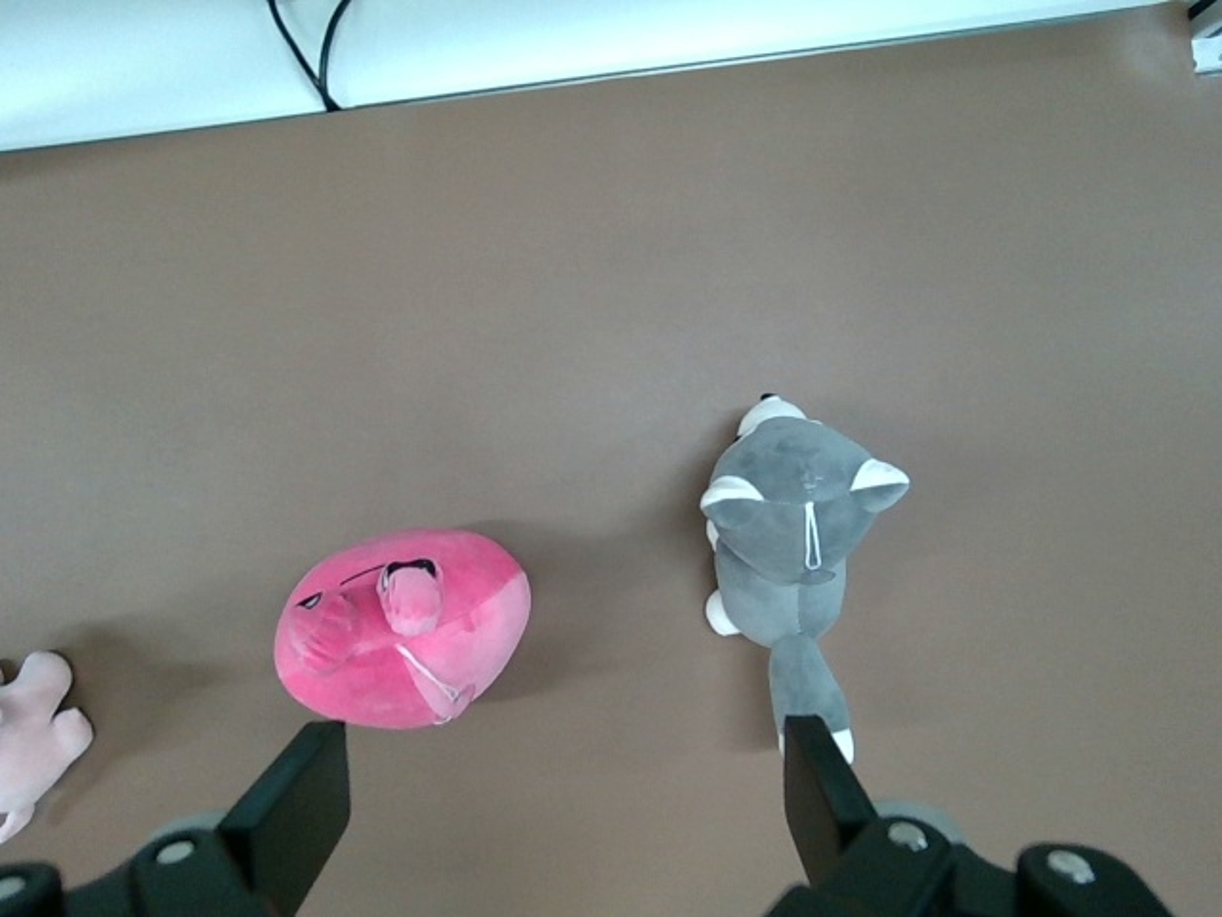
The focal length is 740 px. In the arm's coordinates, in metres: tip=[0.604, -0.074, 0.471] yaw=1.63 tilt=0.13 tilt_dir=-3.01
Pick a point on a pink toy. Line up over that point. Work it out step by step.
Pink toy: pixel (401, 629)
Going straight down, the gripper lands at: (604, 539)
Offset right in the image ~ -0.121 m
Offset up in the image ~ -0.038 m
Image right, in the arm's axes = (cos(yaw), sin(yaw)) = (cos(1.63), sin(1.63)) = (-0.059, 0.998)
Image up, in the arm's axes = (-sin(yaw), cos(yaw)) = (-0.998, -0.059)
Move = offset right * image right + offset up * image up = -0.121 * (-0.059, 0.998) + (-0.038) * (-0.998, -0.059) = (0.045, -0.119) m
Goal = tip + move = (0.604, -0.074) + (0.045, -0.119) = (0.649, -0.193) m
Distance to move = sqrt(0.045**2 + (-0.119)**2) = 0.127 m
Already lined up (within 0.02 m)? 0.127 >= 0.02, so no
